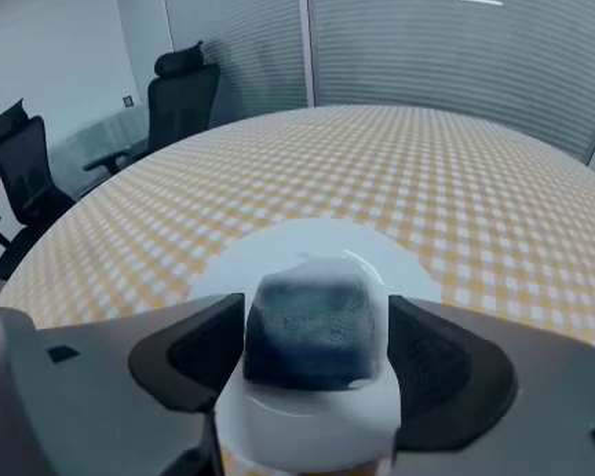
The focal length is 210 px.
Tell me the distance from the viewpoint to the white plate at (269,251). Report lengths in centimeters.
15.6 centimeters
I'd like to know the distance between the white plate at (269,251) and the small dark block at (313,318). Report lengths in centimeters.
7.5 centimeters
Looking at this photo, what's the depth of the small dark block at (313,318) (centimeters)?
9.0 centimeters
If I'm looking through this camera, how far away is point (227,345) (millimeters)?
83 millimeters
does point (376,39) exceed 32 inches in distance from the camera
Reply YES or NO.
NO
